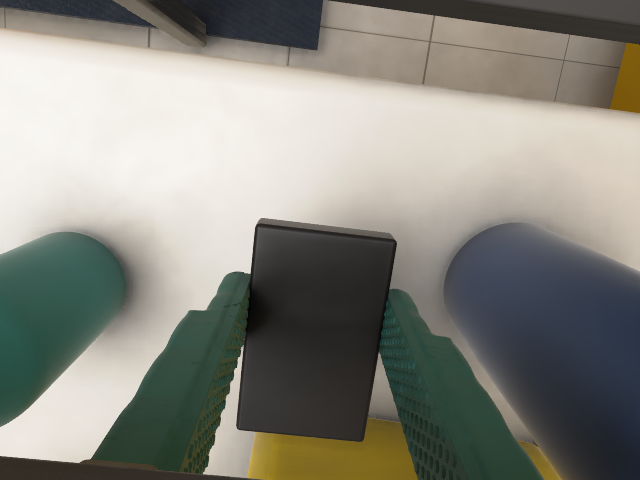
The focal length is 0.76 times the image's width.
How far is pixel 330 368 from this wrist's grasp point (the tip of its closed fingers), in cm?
2.6

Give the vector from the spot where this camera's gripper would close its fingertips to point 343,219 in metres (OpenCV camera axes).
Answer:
(0.015, -0.040, 0.061)

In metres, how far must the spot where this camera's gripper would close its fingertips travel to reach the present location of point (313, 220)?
0.072

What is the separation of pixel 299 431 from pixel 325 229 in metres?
0.087

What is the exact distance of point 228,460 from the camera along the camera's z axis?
0.990 feet

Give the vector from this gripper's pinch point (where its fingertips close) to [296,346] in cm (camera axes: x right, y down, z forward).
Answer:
(-0.7, 1.4, -1.1)

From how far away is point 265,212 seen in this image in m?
0.265

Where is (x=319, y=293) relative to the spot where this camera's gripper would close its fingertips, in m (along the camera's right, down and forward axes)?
(0.002, -0.008, -0.016)

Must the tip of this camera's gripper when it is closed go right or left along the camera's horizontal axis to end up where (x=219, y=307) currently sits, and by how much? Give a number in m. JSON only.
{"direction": "left", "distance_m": 0.031}

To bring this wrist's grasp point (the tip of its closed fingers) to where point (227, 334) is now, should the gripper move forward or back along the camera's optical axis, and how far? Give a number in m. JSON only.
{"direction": "back", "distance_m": 0.062}

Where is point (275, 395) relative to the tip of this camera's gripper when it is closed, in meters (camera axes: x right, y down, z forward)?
(-0.016, 0.036, -0.005)

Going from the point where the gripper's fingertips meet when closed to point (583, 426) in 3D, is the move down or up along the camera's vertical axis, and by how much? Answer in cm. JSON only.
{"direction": "down", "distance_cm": 2.3}

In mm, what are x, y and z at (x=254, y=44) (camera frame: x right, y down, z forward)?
(-141, -421, 1049)

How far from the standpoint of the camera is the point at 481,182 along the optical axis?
264 millimetres

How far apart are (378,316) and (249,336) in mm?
52

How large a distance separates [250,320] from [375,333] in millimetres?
50

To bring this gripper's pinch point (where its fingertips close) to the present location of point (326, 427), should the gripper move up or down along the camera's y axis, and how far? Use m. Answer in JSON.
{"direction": "down", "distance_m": 0.050}

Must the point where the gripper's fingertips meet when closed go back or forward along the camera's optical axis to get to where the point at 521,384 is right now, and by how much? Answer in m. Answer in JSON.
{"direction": "back", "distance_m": 0.034}

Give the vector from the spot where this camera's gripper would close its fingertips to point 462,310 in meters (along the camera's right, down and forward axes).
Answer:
(0.072, 0.006, 0.032)

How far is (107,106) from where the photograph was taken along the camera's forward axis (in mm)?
250
